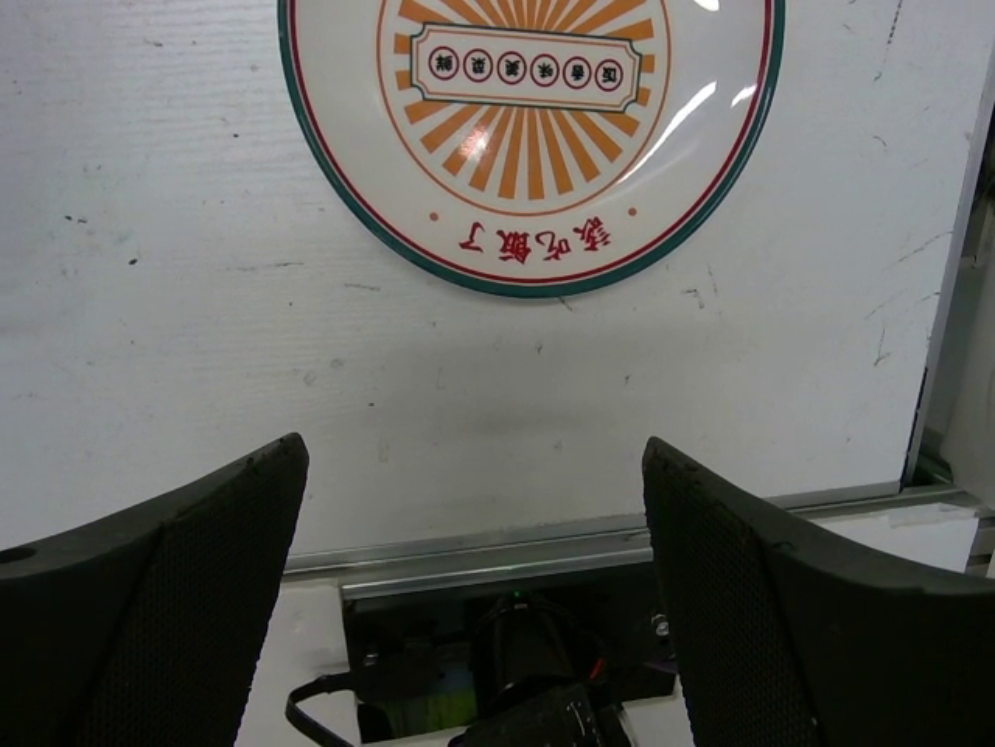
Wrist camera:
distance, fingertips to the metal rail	0.23 m.
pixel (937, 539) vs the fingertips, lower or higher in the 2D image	Lower.
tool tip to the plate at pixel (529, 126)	0.17 m.
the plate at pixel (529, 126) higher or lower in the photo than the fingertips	Higher.
